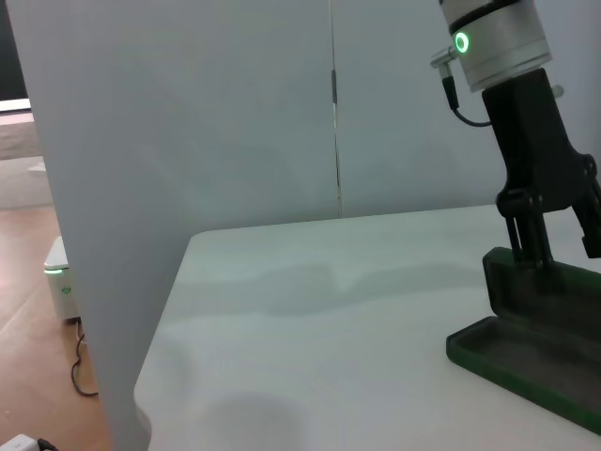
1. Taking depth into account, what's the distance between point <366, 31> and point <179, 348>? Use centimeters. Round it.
47 centimetres.
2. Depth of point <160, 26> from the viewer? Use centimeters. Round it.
70 centimetres.
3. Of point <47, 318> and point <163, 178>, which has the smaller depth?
Point <163, 178>.
